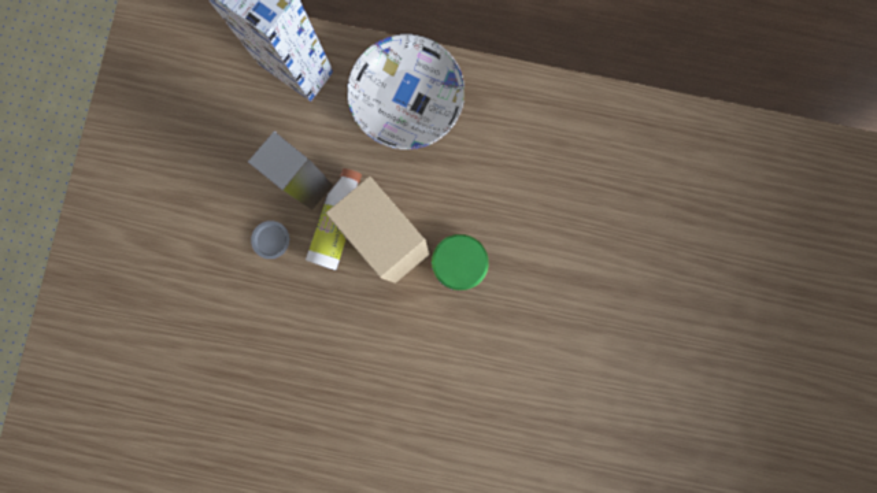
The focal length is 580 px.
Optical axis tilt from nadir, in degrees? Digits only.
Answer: 5
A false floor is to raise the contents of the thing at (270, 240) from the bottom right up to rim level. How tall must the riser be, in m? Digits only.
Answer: 0.007
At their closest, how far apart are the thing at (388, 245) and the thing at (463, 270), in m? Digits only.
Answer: 0.007
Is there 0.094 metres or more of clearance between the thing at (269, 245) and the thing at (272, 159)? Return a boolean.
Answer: false
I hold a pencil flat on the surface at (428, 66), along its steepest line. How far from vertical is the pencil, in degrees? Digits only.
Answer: 59
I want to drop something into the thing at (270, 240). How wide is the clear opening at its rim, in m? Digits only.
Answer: 0.049
